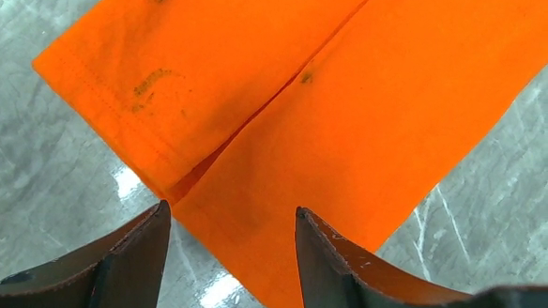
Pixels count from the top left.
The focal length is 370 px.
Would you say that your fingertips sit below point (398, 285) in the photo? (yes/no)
No.
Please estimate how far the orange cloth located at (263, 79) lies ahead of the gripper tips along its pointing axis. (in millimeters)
95 millimetres ahead.
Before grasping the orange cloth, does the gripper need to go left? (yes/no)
no
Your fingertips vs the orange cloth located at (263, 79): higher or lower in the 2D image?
In the 2D image, the fingertips appear lower than the orange cloth located at (263, 79).
